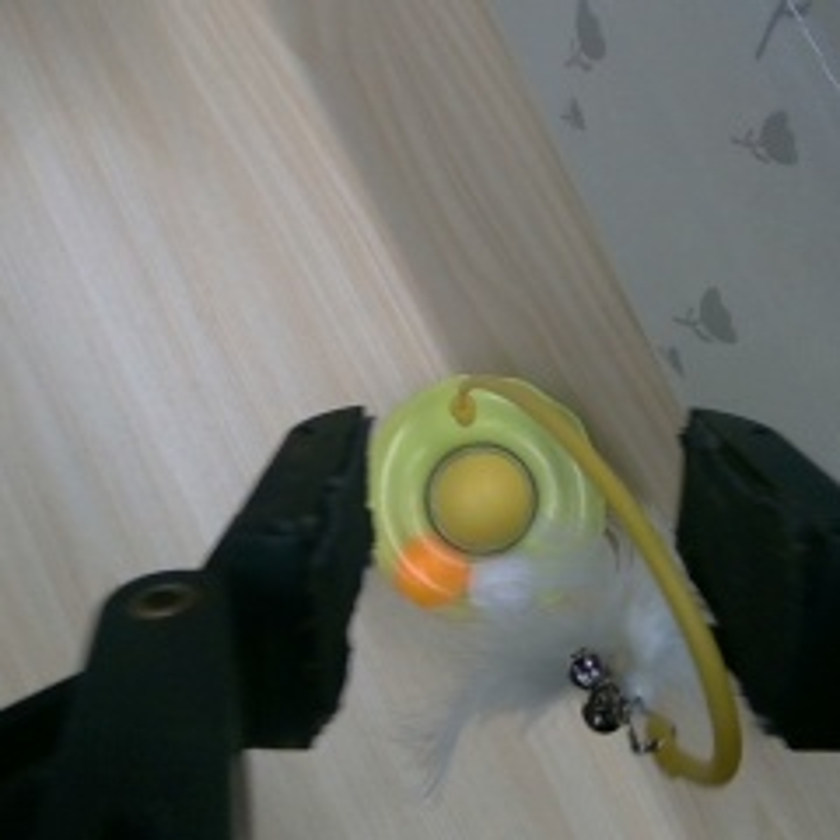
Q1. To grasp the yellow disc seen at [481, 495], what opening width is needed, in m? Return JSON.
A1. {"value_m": 0.035}

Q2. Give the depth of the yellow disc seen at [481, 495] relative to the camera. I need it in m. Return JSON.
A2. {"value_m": 0.252}

